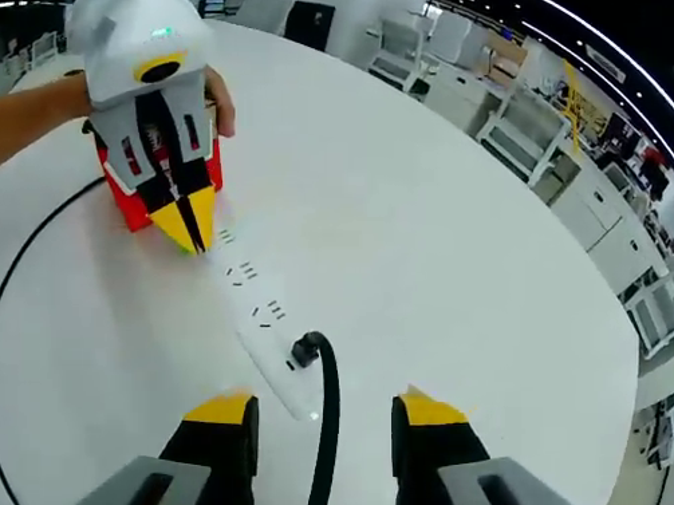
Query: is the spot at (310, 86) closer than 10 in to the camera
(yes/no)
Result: no
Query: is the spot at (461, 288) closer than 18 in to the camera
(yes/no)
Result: yes
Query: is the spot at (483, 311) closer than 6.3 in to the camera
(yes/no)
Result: no
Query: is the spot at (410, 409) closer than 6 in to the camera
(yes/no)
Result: yes
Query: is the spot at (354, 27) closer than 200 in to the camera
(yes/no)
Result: yes
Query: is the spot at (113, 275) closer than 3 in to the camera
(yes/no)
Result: no
